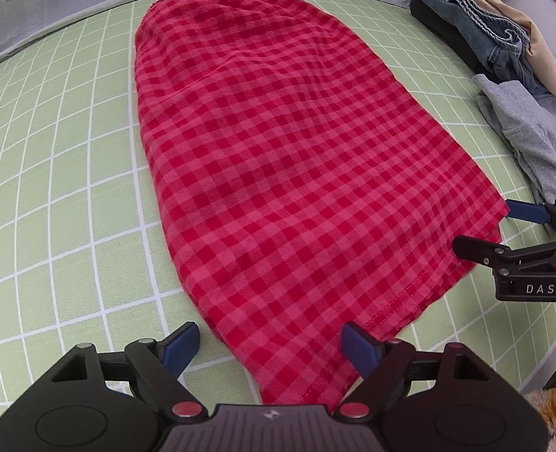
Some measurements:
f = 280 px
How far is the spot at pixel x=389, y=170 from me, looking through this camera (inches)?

8.2 inches

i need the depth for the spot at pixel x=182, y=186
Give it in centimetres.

15.6 centimetres

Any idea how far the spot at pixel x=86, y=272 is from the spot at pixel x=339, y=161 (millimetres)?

192 millimetres

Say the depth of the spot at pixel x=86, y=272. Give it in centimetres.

14.9 centimetres

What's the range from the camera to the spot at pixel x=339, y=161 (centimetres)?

20.3 centimetres

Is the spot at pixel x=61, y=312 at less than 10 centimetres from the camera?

nope

